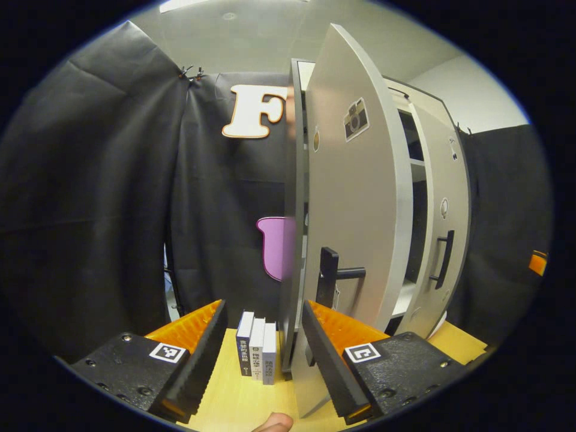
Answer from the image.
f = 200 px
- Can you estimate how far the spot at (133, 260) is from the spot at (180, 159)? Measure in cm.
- about 42.0 cm
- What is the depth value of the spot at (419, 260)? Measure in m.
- about 0.578 m
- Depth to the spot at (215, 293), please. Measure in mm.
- about 655 mm
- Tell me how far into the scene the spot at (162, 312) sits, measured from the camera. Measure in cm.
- about 48.0 cm
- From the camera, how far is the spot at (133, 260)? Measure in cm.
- about 37.7 cm
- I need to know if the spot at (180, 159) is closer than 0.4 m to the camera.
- no
